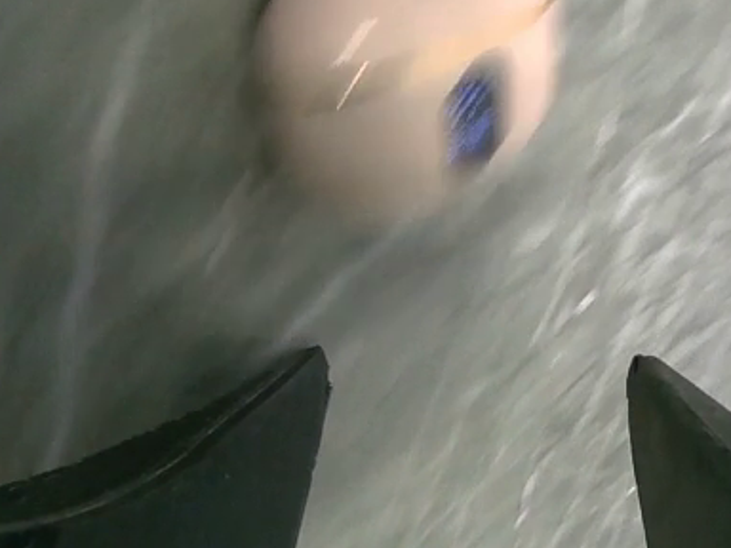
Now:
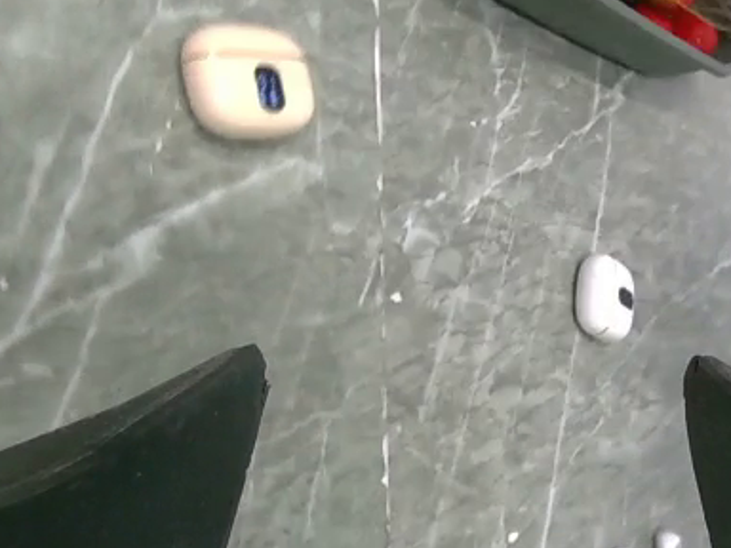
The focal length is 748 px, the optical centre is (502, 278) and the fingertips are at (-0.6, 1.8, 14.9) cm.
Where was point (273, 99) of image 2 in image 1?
[479, 132]
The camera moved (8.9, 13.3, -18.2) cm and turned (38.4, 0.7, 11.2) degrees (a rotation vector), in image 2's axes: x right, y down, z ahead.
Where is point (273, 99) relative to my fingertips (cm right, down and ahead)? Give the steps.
In image 1: (479, 132)
Lens distortion: small
With the camera's turn undone = (479, 132) rotated by (-38.4, -0.7, -11.2) degrees = (490, 671)
Shift in y = 671 - 99 = 572 px
Pixels from centre = 671 - 278 = 393 px
Depth = (focal length * move down - pixels from centre * move ahead) / shift = (748 * 13.3 - 393 * (-18.2)) / 572 = (9948.4 - (-7152.6)) / 572 = 17101 / 572 = 29.9 cm
Right of the camera = (x - centre x) * depth / focal length = (273 - 502) * 29.9 / 748 = -9.2 cm
Down from the camera = (y - centre y) * depth / focal length = (99 - 278) * 29.9 / 748 = -7.2 cm
Offset = (right, down, depth) - fingertips = (-9.2, -7.2, 29.9) - (-0.6, 1.8, 14.9) = (-8.6, -9.0, 15.0) cm
Would the fingertips close on that exact spot? no
